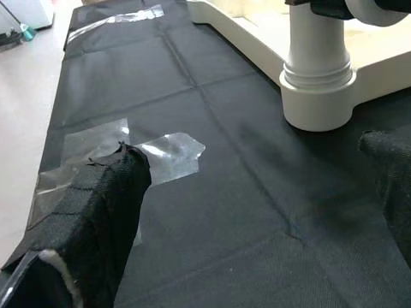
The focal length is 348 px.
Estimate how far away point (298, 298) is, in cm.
16.7
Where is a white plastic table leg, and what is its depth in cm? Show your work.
Location: (318, 40)
Endpoints: (283, 67), (352, 67)
Span in the image = 352 - 283 = 69 px
Physical span ≈ 5.0 cm
Distance = focal length · physical span / span in the image = 348 · 5.0 / 69 = 25.2 cm
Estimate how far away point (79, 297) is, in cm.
6.5
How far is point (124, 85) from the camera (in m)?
0.40
